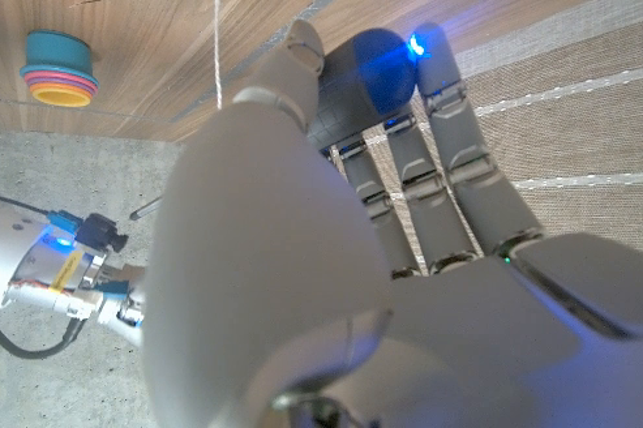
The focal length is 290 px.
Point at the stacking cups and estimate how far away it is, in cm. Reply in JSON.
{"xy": [59, 69], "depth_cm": 33.3}
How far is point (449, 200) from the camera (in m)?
0.11
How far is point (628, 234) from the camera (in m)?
0.33
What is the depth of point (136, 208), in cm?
87.2
